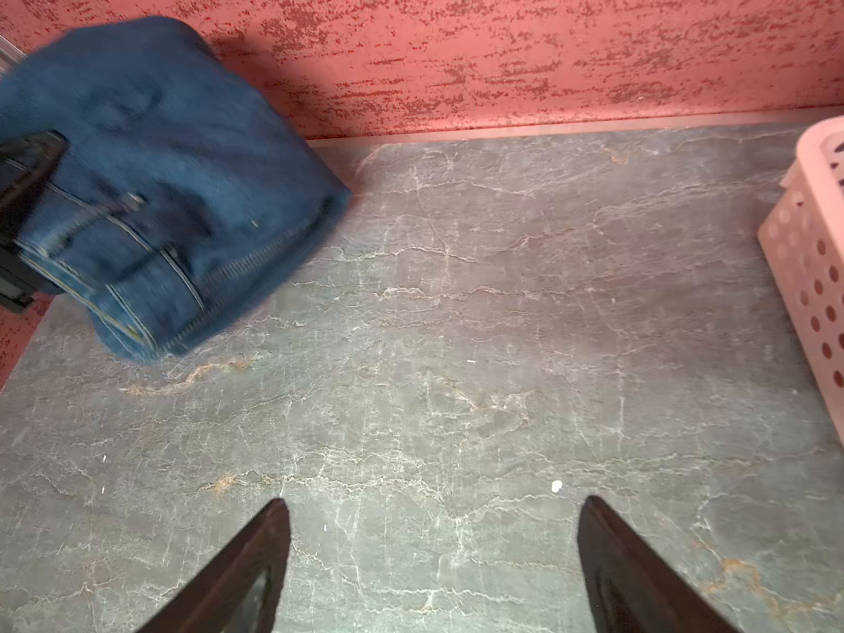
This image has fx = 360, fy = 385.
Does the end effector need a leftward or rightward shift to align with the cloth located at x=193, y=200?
left
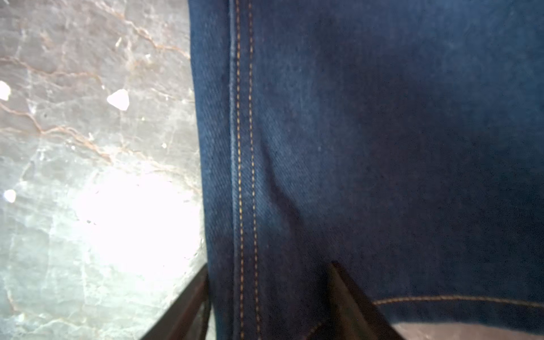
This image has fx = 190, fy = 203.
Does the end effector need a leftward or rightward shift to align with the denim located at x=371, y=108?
right
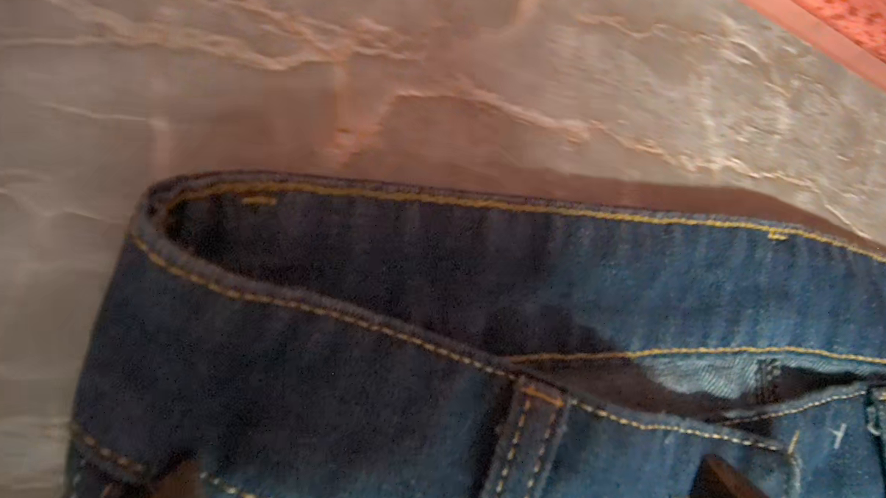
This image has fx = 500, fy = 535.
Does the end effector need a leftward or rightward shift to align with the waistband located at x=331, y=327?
left
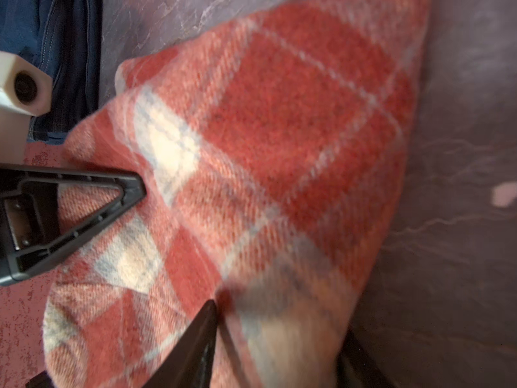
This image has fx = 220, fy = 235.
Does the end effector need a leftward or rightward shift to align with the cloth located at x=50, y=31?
left
